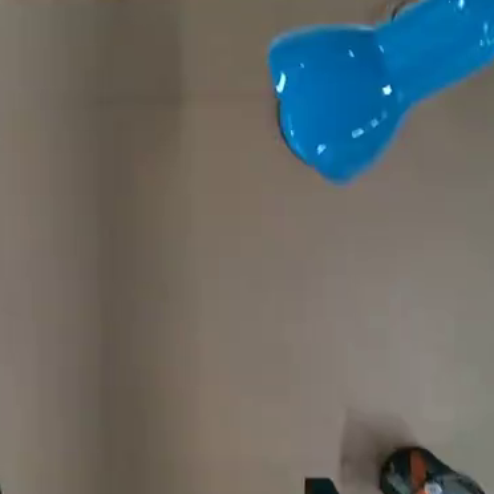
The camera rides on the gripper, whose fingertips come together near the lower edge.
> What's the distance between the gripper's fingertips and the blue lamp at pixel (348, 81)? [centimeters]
27.0cm.
